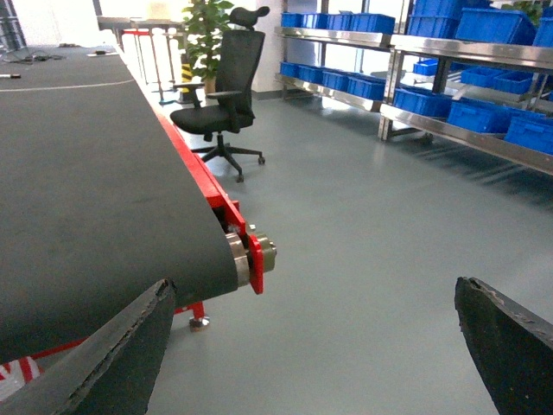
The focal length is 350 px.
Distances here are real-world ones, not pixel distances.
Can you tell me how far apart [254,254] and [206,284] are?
0.077 metres

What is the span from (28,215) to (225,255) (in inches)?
13.10

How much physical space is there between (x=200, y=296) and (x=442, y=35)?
2.721m

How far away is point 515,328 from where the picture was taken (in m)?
0.078

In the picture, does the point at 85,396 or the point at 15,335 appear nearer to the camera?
the point at 85,396

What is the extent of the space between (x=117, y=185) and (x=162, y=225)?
19.1cm

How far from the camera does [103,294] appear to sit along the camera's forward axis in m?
0.421

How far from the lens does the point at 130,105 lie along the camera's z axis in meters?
1.164

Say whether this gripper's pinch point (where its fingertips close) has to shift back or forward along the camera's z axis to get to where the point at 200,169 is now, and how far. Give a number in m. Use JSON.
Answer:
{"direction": "forward", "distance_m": 0.622}

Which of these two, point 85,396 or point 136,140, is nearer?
point 85,396

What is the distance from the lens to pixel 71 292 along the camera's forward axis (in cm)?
41.3

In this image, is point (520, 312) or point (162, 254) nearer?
point (520, 312)

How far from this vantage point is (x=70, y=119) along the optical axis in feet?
3.350

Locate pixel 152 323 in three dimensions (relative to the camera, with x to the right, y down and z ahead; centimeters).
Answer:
(-3.2, 2.6, 8.5)

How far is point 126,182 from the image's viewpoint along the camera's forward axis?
0.663 m

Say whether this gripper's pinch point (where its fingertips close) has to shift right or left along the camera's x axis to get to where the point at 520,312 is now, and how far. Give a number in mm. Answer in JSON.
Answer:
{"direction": "right", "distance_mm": 47}

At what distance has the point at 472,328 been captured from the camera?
0.300ft

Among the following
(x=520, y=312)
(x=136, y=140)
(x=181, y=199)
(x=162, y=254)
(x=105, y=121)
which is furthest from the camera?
(x=105, y=121)

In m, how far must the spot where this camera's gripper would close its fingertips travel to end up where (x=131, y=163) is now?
0.740

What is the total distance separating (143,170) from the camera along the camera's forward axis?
0.715m

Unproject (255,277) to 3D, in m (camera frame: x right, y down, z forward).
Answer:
(-0.040, 0.089, 0.510)

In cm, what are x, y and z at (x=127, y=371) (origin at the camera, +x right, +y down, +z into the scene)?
(-3.4, 3.4, 7.6)

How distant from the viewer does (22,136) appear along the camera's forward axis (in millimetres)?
893

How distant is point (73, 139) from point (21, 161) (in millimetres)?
150

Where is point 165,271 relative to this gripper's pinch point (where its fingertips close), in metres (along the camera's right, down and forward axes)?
(-0.162, 0.049, 0.355)

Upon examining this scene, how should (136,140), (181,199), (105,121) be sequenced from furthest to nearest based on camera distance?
1. (105,121)
2. (136,140)
3. (181,199)

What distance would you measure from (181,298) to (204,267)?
0.162 ft
